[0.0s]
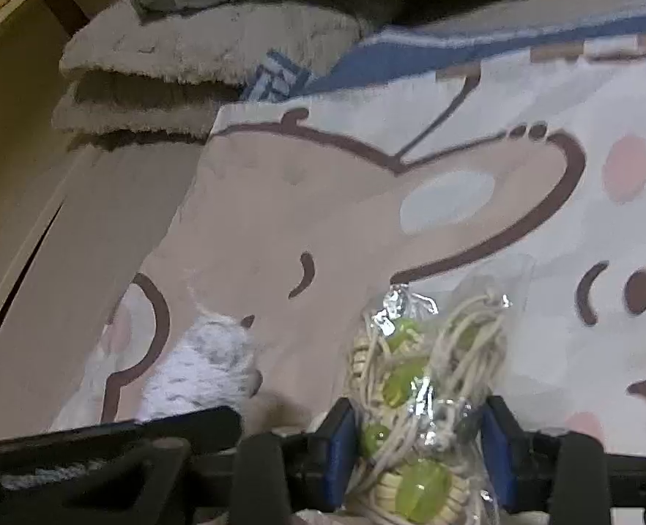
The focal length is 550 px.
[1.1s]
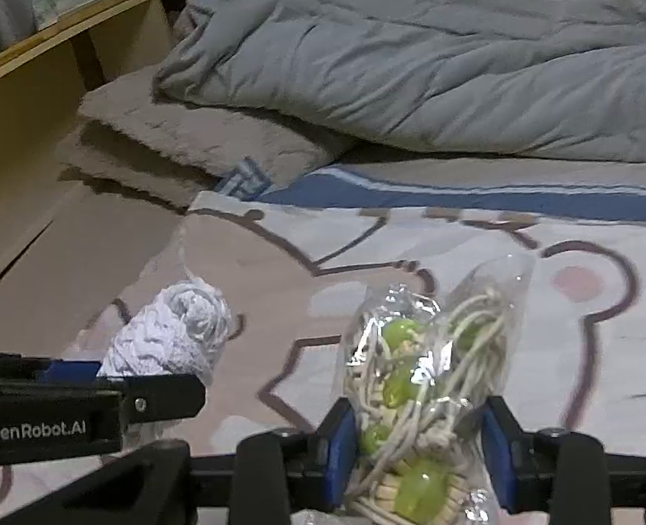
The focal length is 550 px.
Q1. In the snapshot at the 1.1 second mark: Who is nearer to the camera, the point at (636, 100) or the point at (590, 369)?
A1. The point at (590, 369)

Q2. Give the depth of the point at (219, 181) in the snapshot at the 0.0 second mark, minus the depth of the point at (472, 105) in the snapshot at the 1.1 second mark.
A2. -7.9 in

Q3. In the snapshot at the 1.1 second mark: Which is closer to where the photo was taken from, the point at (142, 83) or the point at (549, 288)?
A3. The point at (549, 288)

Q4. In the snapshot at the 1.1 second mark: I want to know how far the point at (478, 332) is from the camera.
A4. ~5.1 in

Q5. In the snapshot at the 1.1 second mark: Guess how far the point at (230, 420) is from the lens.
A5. ~17.8 in

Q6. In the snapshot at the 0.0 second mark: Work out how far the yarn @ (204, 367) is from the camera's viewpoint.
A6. ~8.8 in

